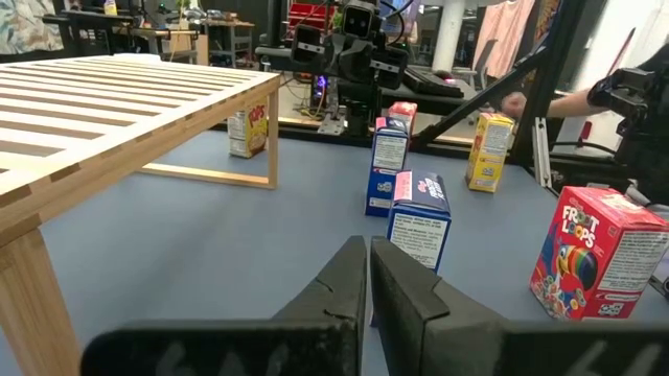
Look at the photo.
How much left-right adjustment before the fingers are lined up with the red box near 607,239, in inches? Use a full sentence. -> Compared with the fingertips, the red box near 607,239 sits off to the side by 7.8 inches to the right.
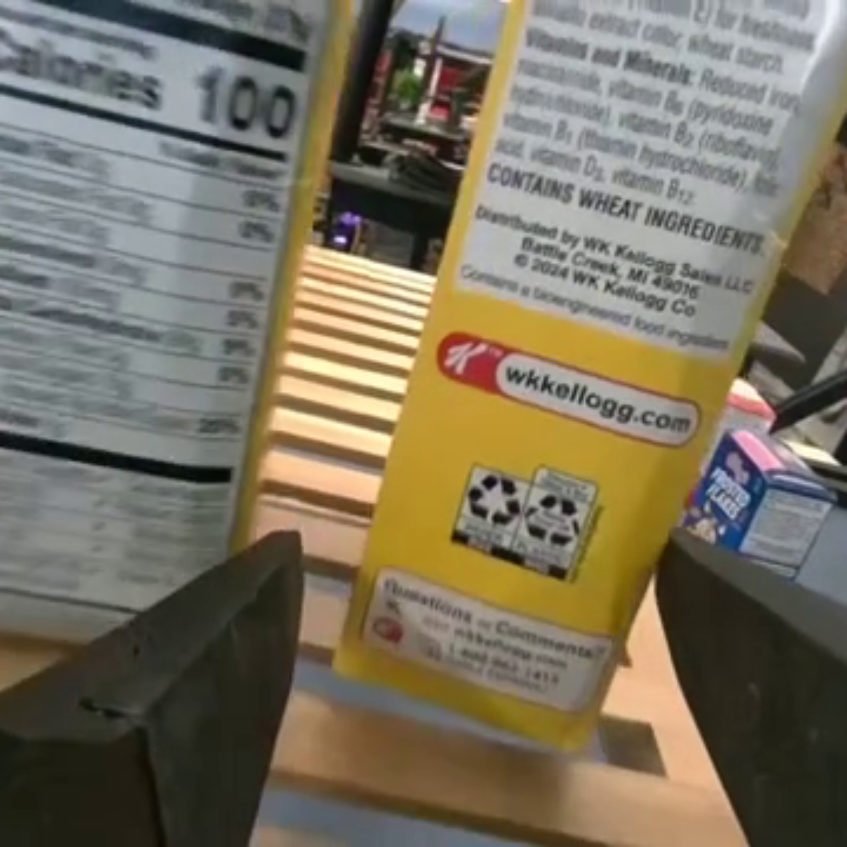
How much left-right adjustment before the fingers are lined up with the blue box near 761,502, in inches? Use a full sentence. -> Compared with the fingertips, the blue box near 761,502 sits off to the side by 7.1 inches to the right.
